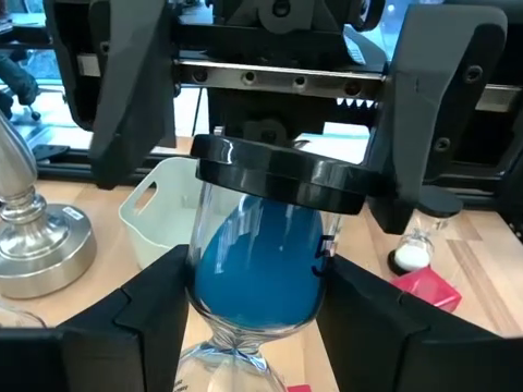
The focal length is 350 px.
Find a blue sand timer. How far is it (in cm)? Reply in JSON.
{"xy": [257, 257], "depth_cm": 8.3}
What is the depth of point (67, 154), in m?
0.601
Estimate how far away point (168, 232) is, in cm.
46.6
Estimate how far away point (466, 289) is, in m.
0.387
